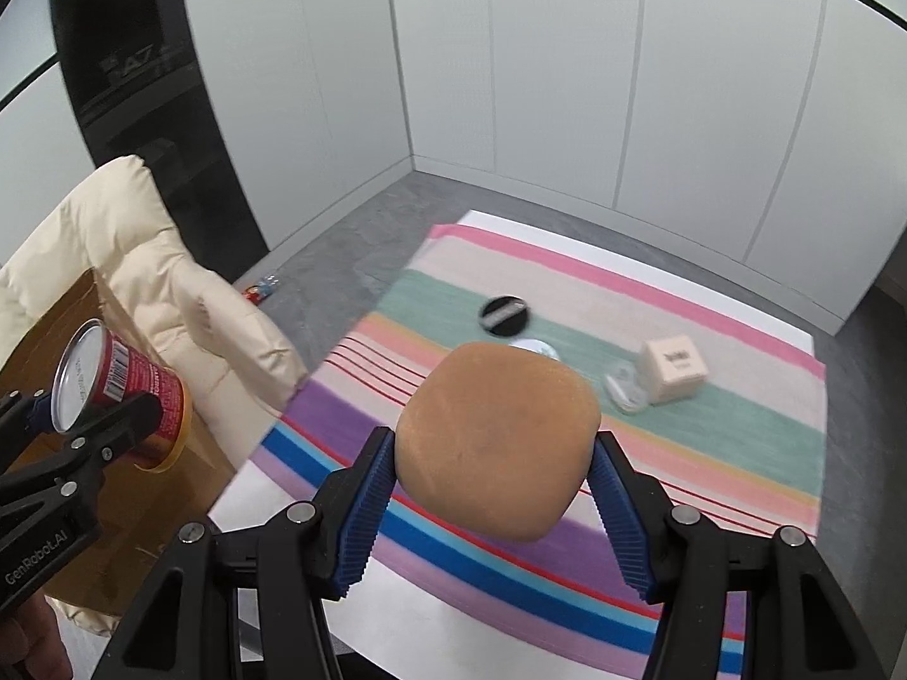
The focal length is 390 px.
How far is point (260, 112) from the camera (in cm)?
89.0
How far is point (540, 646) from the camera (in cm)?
23.4
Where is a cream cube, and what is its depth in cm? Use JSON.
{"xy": [674, 368], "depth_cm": 34.0}
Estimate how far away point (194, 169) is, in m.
0.80
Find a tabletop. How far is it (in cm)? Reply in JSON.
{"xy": [423, 622], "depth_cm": 24.9}
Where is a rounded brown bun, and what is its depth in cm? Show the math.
Position in the image: (498, 441)
Edges: (404, 407), (586, 472)
Size in pixels = √((586 − 404)² + (472 − 407)²) = 193 px
Physical size ≈ 5.7 cm
Distance from the camera = focal length × physical size / size in pixels = 390 × 5.7 / 193 = 11.5 cm
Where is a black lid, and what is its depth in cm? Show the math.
Position in the image: (504, 315)
Edges: (478, 314), (530, 319)
Size in pixels = √((530 − 478)² + (319 − 314)²) = 52 px
Physical size ≈ 5.7 cm
Distance from the camera = focal length × physical size / size in pixels = 390 × 5.7 / 52 = 42.8 cm
